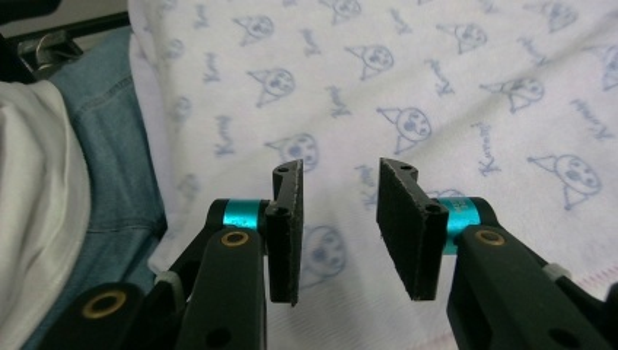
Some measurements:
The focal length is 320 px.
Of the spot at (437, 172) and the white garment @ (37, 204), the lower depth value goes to the spot at (437, 172).
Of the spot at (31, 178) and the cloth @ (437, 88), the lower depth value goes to the cloth @ (437, 88).
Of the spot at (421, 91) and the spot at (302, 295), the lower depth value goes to the spot at (302, 295).
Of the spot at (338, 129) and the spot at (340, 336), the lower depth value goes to the spot at (340, 336).
